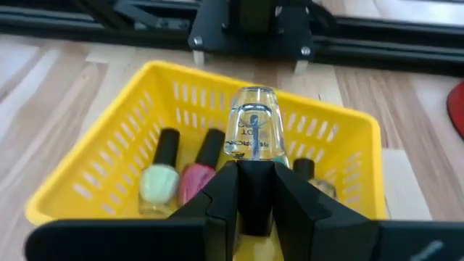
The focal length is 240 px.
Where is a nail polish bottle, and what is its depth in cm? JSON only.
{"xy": [199, 172], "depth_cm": 15.4}
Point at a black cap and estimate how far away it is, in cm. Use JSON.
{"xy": [213, 142], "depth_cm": 16.7}
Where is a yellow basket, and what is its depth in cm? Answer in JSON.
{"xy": [175, 96], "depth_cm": 17.3}
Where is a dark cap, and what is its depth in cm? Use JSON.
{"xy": [303, 164], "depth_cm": 16.1}
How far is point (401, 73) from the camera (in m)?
0.256
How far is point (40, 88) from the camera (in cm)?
22.0
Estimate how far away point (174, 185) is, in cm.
15.4
